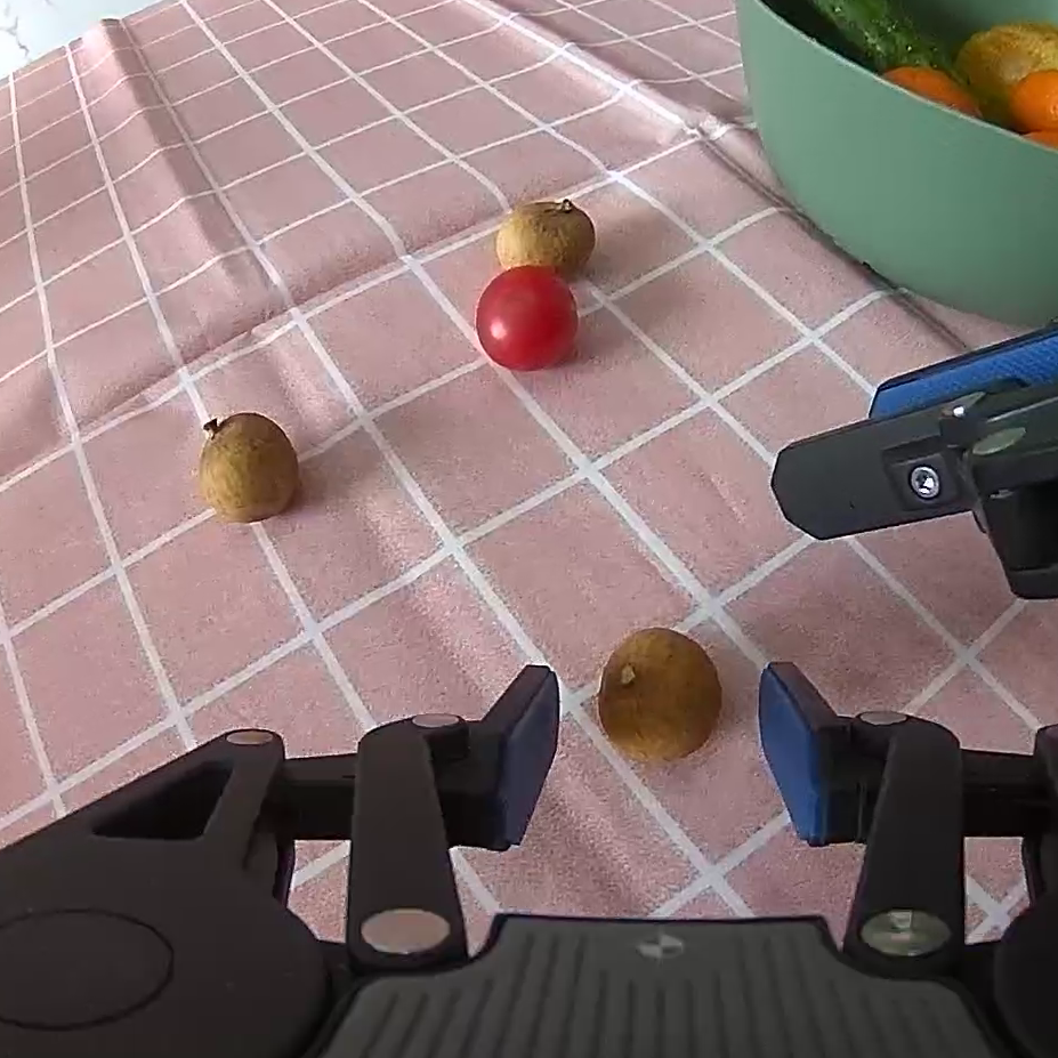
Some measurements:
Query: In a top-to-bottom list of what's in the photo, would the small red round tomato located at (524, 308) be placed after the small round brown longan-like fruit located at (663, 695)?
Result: no
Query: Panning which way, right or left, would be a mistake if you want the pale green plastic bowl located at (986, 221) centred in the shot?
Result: left
